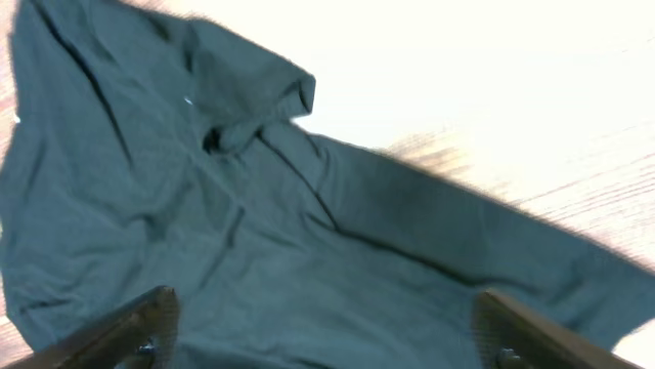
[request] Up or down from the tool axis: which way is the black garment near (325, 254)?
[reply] down
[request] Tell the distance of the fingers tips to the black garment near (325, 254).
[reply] 21.9 cm
